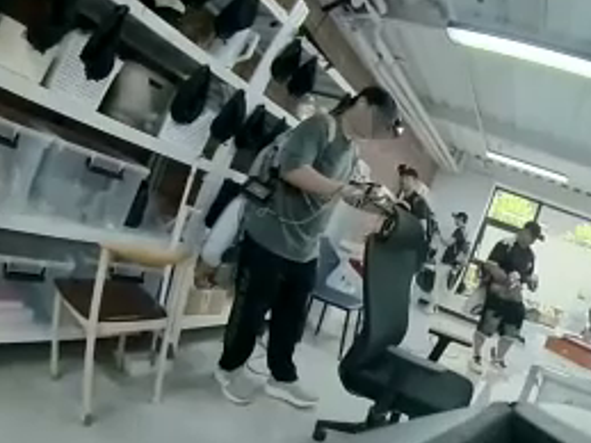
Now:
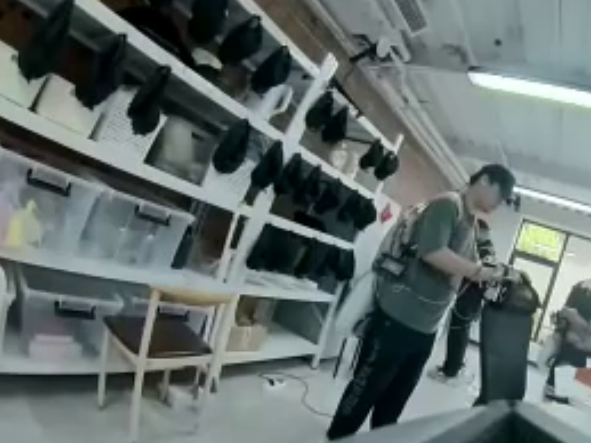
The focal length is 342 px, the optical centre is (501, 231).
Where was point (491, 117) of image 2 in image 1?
[468, 77]
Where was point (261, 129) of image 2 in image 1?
[223, 76]
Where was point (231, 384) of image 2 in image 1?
[190, 350]
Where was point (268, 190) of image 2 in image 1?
[228, 143]
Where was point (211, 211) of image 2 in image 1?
[168, 164]
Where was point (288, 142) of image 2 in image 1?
[252, 92]
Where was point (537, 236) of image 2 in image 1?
[508, 204]
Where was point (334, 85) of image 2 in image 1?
[303, 33]
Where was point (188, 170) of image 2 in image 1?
[144, 120]
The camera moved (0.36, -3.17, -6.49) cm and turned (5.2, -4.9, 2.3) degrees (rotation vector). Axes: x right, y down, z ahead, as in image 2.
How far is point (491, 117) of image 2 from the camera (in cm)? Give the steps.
In image 1: (468, 77)
Lens distortion: too large to triangulate
Depth by eye: about 388.6 cm
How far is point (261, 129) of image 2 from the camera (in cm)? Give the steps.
In image 1: (223, 76)
Lens distortion: too large to triangulate
Depth by eye: about 150.3 cm
